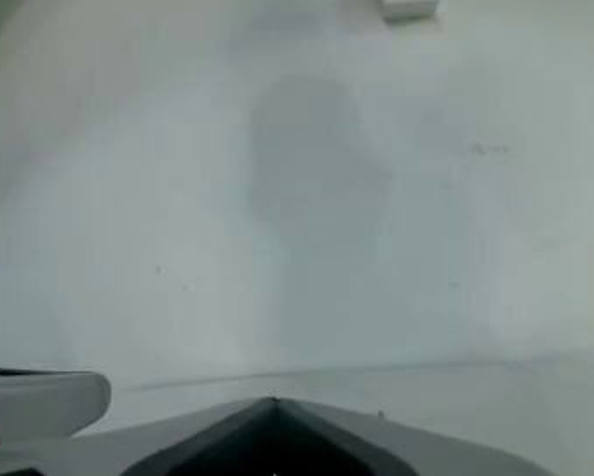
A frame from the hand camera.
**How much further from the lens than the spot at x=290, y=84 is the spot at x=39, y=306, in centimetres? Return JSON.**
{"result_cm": 17.9}

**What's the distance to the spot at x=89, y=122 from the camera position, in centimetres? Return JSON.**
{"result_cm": 45.6}

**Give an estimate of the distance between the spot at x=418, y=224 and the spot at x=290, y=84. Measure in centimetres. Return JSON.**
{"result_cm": 27.8}

